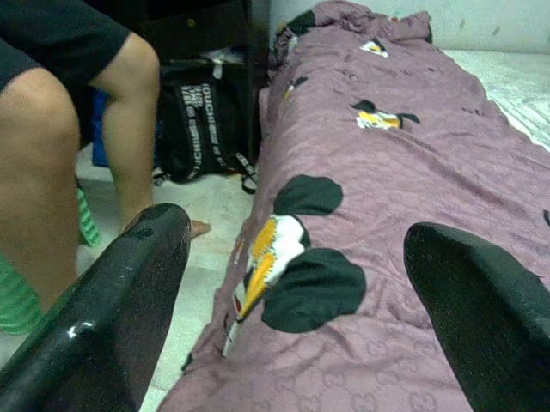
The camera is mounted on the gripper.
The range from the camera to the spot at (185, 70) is 40.6 in.
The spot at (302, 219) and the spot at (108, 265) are 13.7 in apart.
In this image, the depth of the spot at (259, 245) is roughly 17.1 in.
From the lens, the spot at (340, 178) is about 18.5 in away.
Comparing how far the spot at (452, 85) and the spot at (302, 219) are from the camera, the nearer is the spot at (302, 219).
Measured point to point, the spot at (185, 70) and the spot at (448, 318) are 42.7 in apart.
